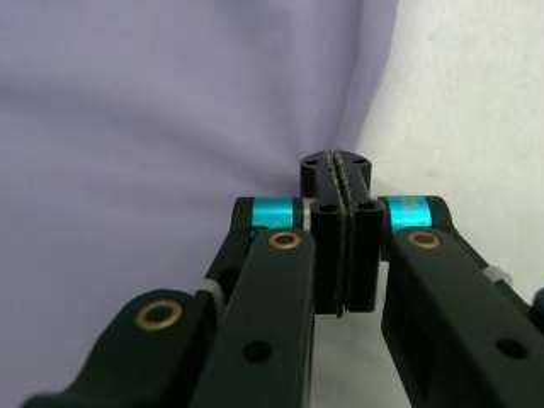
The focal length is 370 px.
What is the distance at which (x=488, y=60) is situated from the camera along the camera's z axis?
4.89 inches

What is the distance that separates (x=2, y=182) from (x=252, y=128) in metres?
0.089

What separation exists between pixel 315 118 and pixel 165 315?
8.3cm

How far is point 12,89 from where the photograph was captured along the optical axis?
0.529ft

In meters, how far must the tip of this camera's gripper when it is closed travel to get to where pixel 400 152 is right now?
0.033

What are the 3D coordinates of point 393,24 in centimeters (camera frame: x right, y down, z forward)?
(4.7, -6.9, 13.9)

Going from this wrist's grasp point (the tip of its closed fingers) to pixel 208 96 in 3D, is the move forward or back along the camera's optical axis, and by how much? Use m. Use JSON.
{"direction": "forward", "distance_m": 0.026}

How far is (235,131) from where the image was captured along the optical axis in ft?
0.405

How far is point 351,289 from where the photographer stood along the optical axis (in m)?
0.086

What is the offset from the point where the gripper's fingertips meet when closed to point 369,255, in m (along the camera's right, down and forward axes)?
(0.004, 0.005, -0.029)

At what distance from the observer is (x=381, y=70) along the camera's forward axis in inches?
5.15

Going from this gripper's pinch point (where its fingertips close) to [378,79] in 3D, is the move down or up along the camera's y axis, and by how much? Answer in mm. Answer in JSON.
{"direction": "up", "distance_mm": 51}

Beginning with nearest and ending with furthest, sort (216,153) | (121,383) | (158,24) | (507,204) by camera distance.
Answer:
(121,383) < (507,204) < (216,153) < (158,24)

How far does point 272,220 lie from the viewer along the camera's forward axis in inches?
3.45

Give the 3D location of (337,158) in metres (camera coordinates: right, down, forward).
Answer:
(0.019, -0.013, 0.103)

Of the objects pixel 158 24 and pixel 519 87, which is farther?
pixel 158 24

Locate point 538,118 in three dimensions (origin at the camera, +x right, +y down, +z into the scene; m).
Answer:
(0.086, -0.028, 0.111)

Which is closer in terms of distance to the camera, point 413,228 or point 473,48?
point 413,228

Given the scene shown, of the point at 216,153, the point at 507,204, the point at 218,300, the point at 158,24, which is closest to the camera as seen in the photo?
the point at 218,300

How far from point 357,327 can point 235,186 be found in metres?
0.056

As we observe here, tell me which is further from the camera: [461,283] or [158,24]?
[158,24]

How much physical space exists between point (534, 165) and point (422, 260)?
6.9 centimetres

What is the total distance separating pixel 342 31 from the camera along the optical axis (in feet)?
0.466

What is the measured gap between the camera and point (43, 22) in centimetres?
17.4

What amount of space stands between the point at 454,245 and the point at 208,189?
7.7cm

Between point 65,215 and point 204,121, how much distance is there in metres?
0.054

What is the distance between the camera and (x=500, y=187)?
10.5 cm
